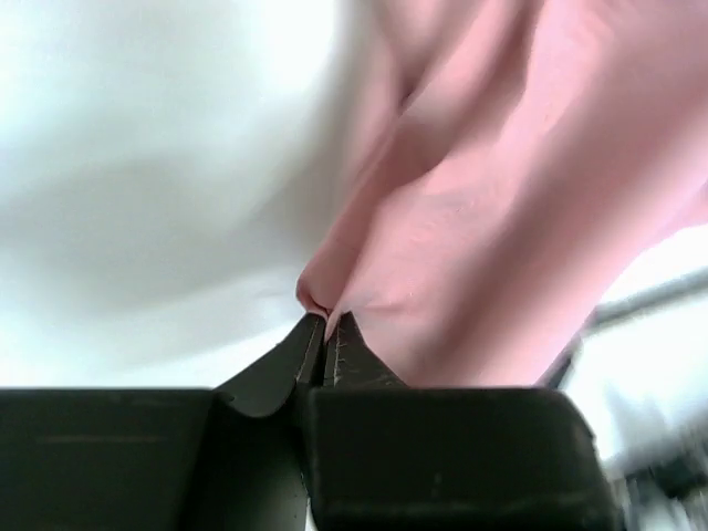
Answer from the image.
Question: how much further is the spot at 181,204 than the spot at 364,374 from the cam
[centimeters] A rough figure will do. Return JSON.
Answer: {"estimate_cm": 6}

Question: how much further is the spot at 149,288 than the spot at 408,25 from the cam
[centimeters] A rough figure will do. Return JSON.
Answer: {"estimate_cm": 5}

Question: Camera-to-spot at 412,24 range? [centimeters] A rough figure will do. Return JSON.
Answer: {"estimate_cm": 13}

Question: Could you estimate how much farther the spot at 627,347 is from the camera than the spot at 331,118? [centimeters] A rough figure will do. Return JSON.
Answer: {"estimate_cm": 24}

